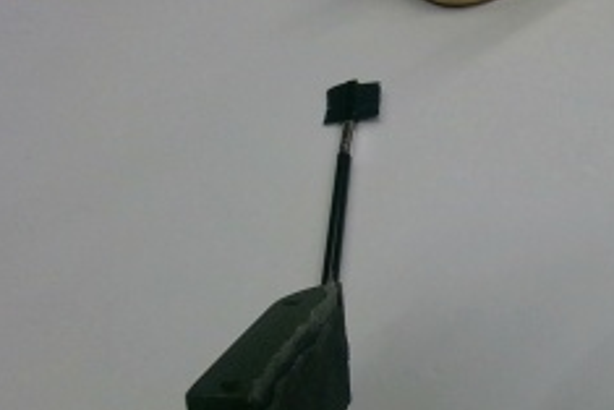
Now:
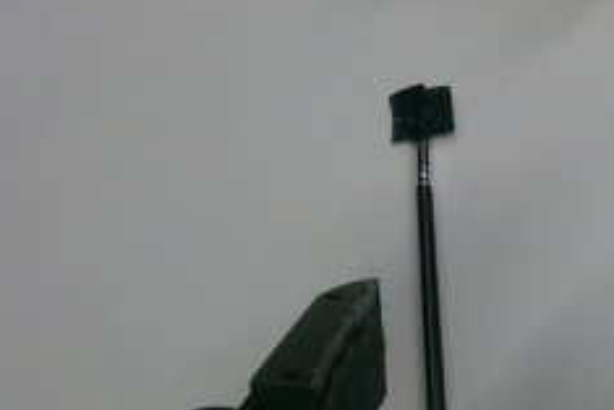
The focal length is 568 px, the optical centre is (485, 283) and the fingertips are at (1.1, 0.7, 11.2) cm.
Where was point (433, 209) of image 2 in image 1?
[350, 175]
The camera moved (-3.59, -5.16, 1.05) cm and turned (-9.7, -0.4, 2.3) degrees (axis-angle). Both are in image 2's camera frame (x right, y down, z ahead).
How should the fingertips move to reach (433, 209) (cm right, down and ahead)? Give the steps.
Same point in image 1: (350, 175)
Lens distortion: small
Without the rotation = (350, 175) rotated by (9.7, 0.4, -2.3) degrees = (341, 77)
Disparity in y = 77 - 209 = -132 px
Pixels from centre = 77 - 283 = -206 px
Depth = (focal length * move down - pixels from centre * move ahead) / disparity = (568 * (-5.16) - (-206) * 1.05) / (-132) = (-2930.88 - (-216.3)) / (-132) = -2714.58 / (-132) = 20.6 cm
Right of the camera = (x - centre x) * depth / focal length = (433 - 485) * 20.6 / 568 = -1.9 cm
Down from the camera = (y - centre y) * depth / focal length = (209 - 283) * 20.6 / 568 = -2.7 cm
From the fingertips = (right, down, depth) - fingertips = (-1.9, -2.7, 20.6) - (1.1, 0.7, 11.2) = (-3.0, -3.4, 9.4) cm
Between the fingers? no
